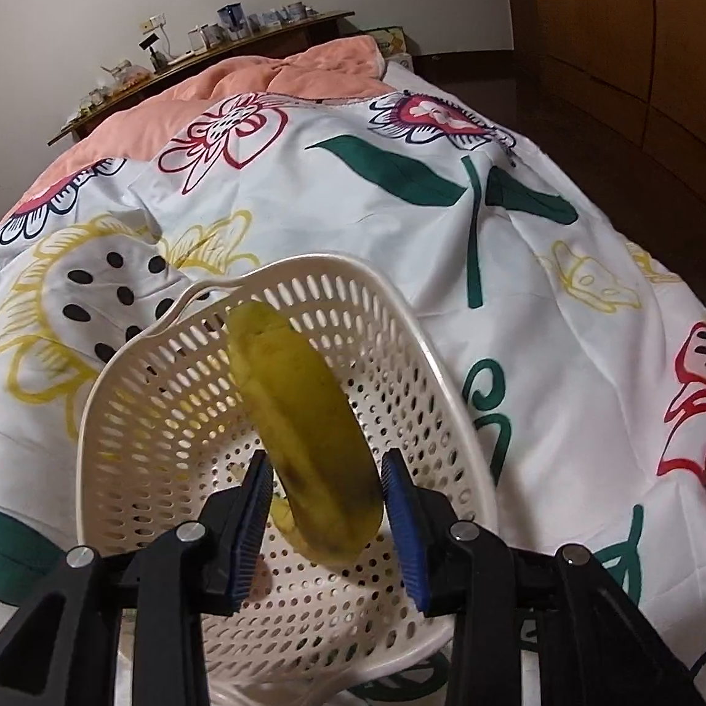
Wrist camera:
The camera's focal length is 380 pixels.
Q1. How wide is the banana, for grasping purposes? I need it in millimetres. Digits only.
A1. 27

Q2. depth check: the banana vs the basket, which is farther
A2. basket

